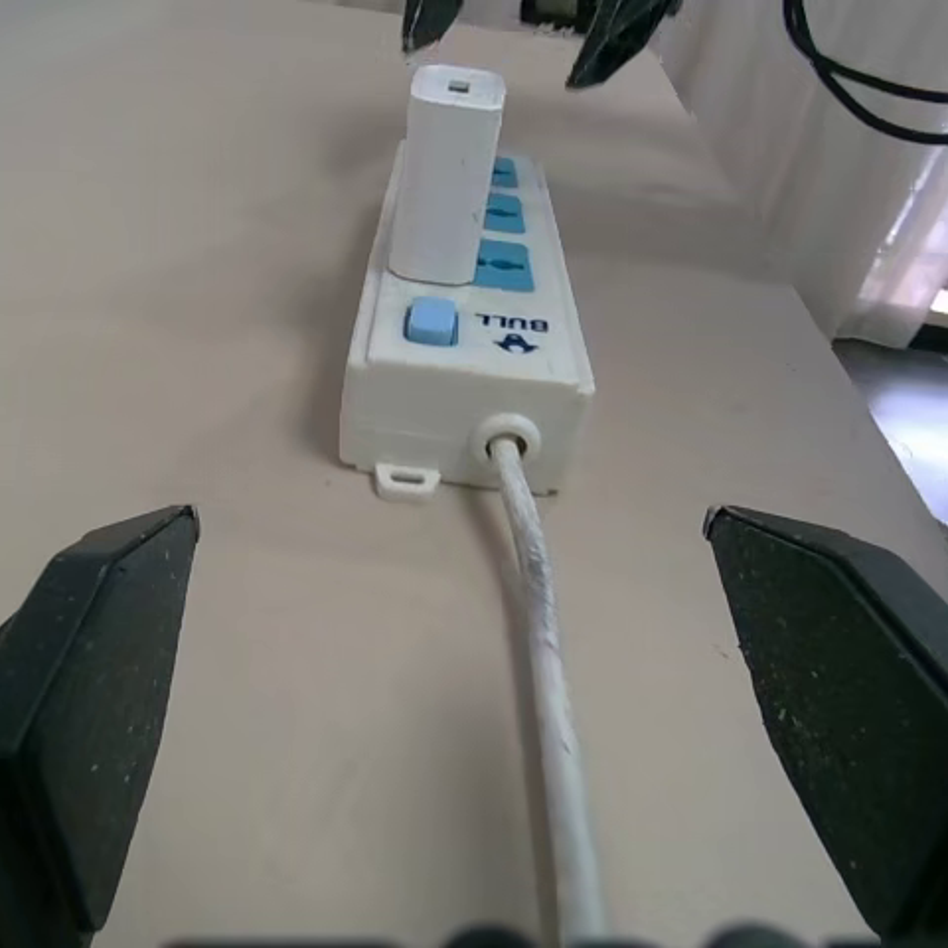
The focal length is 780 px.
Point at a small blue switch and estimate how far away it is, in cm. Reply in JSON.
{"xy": [427, 322], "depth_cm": 18.9}
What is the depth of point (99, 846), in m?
0.069
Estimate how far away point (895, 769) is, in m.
0.064
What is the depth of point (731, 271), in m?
0.325
